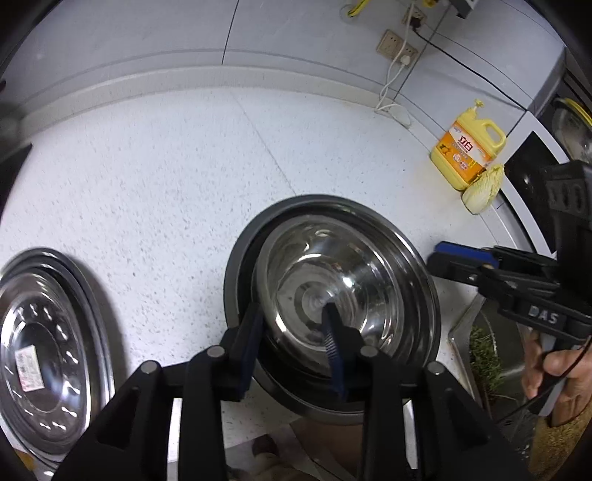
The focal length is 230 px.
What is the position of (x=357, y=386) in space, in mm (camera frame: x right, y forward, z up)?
(23, 66, -48)

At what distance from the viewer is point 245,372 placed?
74mm

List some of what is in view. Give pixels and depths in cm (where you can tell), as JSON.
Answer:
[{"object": "counter", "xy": [166, 166], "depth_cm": 22.1}, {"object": "basin", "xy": [241, 259], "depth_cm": 14.2}, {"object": "bowl", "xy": [343, 292], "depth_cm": 19.0}, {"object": "plate", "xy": [48, 351]}]

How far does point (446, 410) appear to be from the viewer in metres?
0.044

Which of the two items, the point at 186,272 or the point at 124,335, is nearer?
the point at 124,335

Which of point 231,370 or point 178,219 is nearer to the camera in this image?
point 231,370

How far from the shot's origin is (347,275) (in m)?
0.192

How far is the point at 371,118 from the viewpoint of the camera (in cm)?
51.7

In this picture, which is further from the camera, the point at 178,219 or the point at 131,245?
the point at 178,219

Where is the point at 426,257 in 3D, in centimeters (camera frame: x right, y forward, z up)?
(18.3, 27.3, -1.2)

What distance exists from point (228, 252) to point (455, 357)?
28.9 centimetres

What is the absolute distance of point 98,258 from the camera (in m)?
0.146

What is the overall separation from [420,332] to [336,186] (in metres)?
0.206

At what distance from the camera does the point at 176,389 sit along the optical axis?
64 millimetres

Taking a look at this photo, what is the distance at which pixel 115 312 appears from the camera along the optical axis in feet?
0.433

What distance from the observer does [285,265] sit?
6.91 inches

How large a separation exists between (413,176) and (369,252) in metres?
0.317

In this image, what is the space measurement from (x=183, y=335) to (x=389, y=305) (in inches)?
6.48
